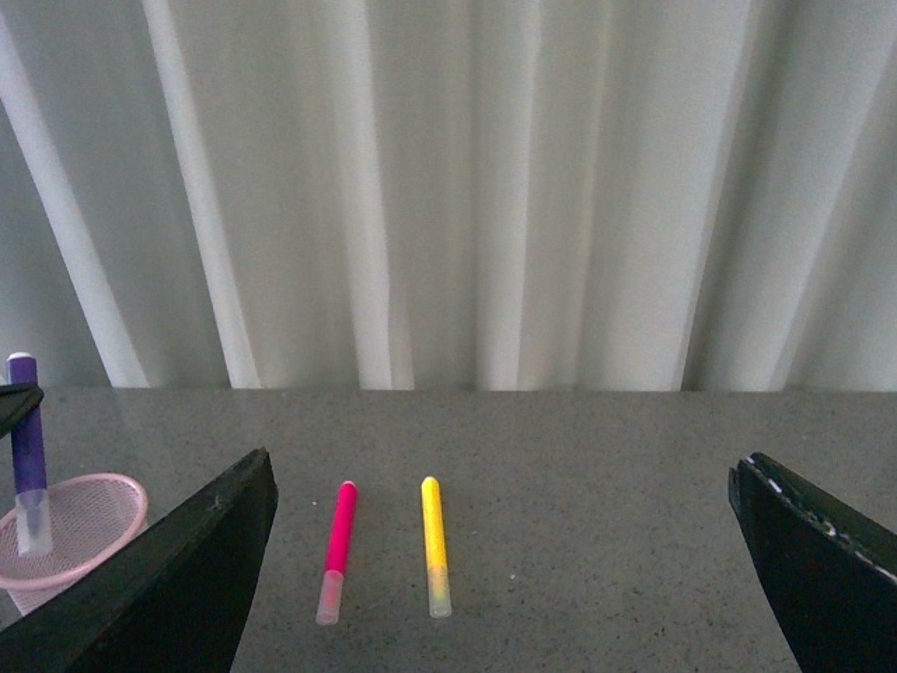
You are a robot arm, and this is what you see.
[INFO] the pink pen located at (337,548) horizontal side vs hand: Left.
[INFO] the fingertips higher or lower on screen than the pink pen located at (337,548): Higher.
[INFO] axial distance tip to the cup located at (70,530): 18 cm.
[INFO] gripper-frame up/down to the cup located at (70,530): Down: 23 cm.
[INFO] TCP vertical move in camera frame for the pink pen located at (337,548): Down.
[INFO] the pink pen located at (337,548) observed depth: 44 cm.
